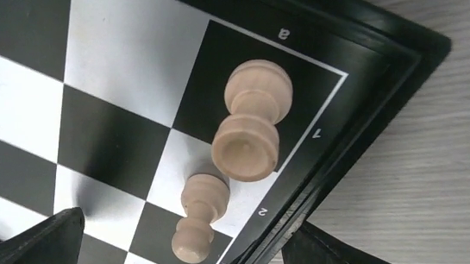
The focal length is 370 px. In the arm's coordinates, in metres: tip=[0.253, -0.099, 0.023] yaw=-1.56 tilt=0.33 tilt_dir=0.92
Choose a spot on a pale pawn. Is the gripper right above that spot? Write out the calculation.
Pale pawn: pixel (197, 217)
Where the gripper would land: (178, 219)
Offset right in the image ≈ 0.012 m
Offset up in the image ≈ 0.023 m
Image right, in the arm's axes = (cos(yaw), sin(yaw)) = (cos(-1.56), sin(-1.56)) = (0.011, -1.000)
Image up, in the arm's axes = (-sin(yaw), cos(yaw)) = (1.000, 0.011)
Move = offset right × image right + offset up × image up = 0.012 × (0.011, -1.000) + 0.023 × (1.000, 0.011) = (0.023, -0.012) m
Goal = tip + move = (0.253, -0.099) + (0.023, -0.012) = (0.276, -0.111) m
Distance to move = √(0.023² + (-0.012)²) = 0.026 m
Lined up (within 0.02 m)? 0.026 ≥ 0.02, so no
